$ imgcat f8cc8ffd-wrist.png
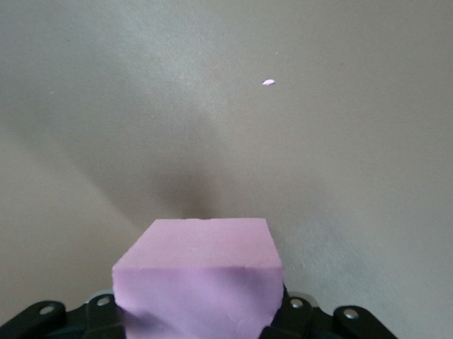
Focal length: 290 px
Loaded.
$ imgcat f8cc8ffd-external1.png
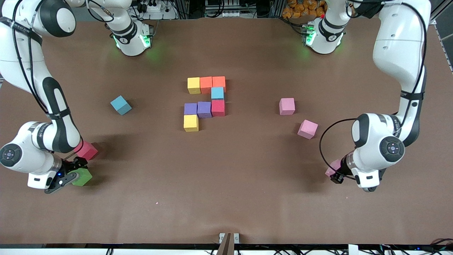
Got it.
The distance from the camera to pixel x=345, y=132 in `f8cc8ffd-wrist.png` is 23 cm.
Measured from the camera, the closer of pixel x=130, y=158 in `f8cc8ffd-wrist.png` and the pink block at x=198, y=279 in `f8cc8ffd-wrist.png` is the pink block at x=198, y=279 in `f8cc8ffd-wrist.png`.
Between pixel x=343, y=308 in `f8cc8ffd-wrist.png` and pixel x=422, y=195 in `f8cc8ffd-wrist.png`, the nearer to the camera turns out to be pixel x=343, y=308 in `f8cc8ffd-wrist.png`.
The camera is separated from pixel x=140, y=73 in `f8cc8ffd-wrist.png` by 22 cm.
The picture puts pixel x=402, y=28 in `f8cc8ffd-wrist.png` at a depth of 22 cm.
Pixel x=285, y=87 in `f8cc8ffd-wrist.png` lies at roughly 22 cm from the camera.
